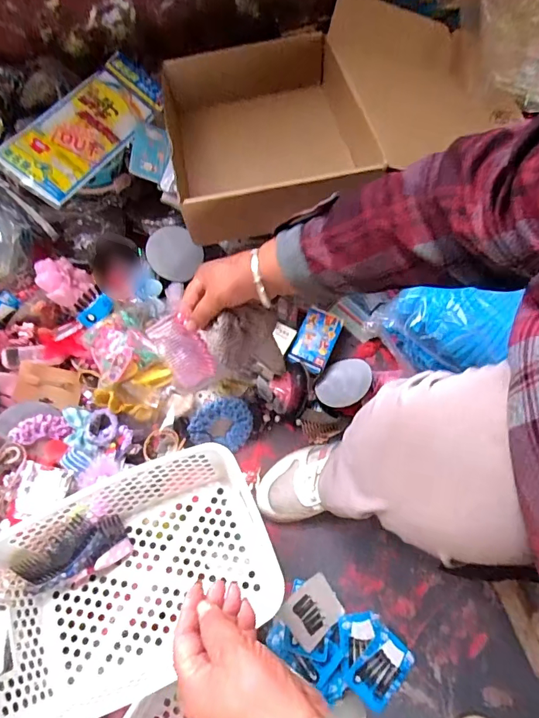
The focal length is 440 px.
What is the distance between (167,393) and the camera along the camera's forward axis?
2.112 ft

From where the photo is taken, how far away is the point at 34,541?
513 mm

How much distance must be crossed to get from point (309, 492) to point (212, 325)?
29.1 cm

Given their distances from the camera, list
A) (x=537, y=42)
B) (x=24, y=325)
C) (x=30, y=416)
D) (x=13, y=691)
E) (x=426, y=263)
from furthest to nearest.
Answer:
(x=537, y=42), (x=24, y=325), (x=30, y=416), (x=13, y=691), (x=426, y=263)

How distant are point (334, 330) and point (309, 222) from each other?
0.330 meters

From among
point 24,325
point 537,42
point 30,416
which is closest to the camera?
point 30,416

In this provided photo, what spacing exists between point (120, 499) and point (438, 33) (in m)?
0.935

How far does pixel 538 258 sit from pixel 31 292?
0.704 m

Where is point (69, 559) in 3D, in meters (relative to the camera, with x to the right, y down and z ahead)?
(-0.249, 0.250, 0.546)

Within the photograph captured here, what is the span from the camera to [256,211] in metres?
0.579

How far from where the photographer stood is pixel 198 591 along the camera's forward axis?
0.348 m

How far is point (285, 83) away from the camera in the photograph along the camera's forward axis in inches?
29.81

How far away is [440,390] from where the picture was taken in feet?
0.924

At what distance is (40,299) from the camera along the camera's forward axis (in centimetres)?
70.7

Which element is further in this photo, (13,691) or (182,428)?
(182,428)

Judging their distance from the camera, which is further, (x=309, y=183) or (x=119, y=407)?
(x=119, y=407)

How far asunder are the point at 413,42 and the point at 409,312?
522mm

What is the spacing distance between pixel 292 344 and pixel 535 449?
0.516 metres

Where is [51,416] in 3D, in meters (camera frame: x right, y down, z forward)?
(-0.307, 0.080, 0.617)

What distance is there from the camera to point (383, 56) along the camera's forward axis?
0.788 meters

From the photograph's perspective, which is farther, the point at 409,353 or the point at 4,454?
the point at 409,353

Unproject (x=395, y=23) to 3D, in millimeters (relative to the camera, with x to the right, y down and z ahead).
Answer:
(218, -580, 750)

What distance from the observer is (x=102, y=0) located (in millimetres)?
830
